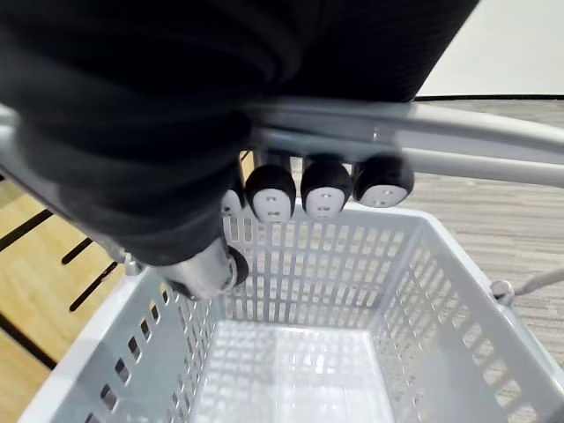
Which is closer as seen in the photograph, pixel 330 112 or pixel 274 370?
pixel 330 112

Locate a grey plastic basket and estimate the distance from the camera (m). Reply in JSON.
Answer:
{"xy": [423, 292], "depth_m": 0.280}

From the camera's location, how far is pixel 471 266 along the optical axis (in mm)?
231

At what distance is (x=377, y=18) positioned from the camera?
5.2cm

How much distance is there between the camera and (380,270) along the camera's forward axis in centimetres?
32.8

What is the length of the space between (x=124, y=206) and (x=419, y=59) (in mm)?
78

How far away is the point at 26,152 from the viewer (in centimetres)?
5.4

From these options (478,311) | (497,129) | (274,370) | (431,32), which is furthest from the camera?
(274,370)

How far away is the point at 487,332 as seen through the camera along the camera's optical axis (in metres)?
0.202

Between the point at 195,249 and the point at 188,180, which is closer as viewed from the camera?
the point at 188,180

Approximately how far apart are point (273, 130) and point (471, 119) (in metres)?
0.056

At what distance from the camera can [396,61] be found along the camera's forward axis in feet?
0.206

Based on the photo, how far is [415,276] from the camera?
29.6cm

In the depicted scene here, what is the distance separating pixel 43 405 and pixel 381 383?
34.0cm

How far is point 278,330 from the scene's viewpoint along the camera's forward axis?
15.00 inches

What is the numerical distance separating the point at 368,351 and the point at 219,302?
21.6 centimetres

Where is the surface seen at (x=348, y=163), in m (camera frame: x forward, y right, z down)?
(0.090, 0.025, -0.020)

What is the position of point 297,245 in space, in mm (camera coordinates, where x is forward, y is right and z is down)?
(307, 26, 28)
